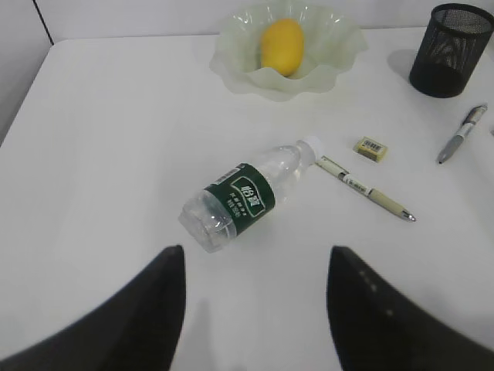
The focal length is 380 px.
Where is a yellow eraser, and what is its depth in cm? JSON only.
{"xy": [367, 147], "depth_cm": 47.1}
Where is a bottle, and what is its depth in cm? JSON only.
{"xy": [242, 196], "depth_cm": 36.8}
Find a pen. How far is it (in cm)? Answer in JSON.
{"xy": [376, 196], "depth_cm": 42.7}
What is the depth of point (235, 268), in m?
0.38
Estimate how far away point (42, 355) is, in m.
0.06
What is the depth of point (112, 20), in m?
0.64
